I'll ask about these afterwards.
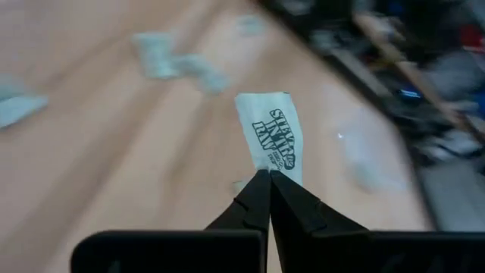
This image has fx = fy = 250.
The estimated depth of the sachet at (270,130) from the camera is 12.5 cm.
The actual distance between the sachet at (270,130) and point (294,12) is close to 52.7 cm.
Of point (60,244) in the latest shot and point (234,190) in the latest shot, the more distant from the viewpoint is point (234,190) in the latest shot.
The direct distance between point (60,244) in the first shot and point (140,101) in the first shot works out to 12.8 cm.
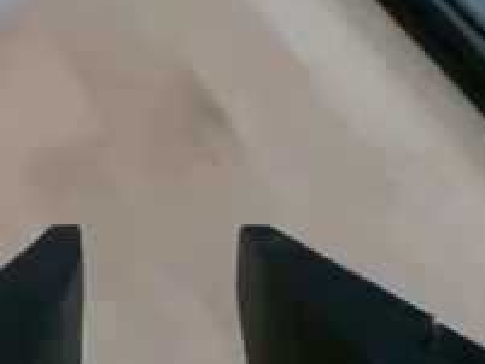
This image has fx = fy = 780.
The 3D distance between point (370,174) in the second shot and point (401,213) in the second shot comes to 1.8 cm.
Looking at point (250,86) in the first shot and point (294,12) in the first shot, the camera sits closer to point (250,86) in the first shot.
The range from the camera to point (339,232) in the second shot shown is 27.1 cm.
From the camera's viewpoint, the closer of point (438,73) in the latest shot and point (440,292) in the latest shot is point (440,292) in the latest shot.
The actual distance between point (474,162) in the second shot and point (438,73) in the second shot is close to 4.9 cm.
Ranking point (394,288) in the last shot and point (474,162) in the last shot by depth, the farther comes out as point (474,162) in the last shot.
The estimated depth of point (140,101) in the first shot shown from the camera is 22.8 cm.
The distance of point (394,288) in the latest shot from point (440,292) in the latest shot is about 1.6 cm.
